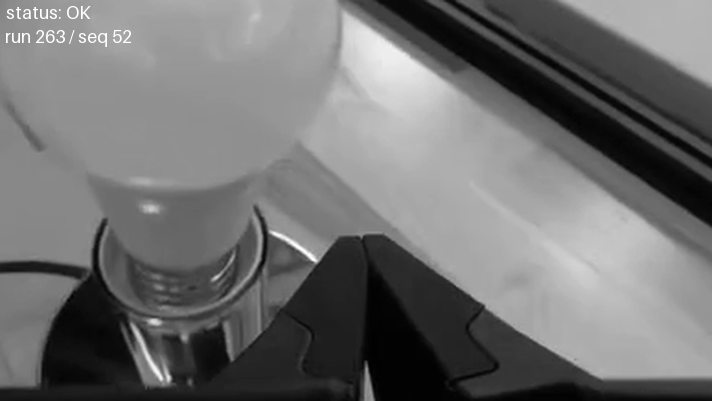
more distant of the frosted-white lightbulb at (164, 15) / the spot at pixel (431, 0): The spot at pixel (431, 0).
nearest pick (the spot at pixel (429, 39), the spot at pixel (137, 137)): The spot at pixel (137, 137).
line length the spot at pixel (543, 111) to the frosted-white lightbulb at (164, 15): 23.8 cm.
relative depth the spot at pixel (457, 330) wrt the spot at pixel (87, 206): -16.1 cm.
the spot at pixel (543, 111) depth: 29.0 cm.
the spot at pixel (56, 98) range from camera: 8.8 cm.
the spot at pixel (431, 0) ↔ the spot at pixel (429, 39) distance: 2.0 cm.
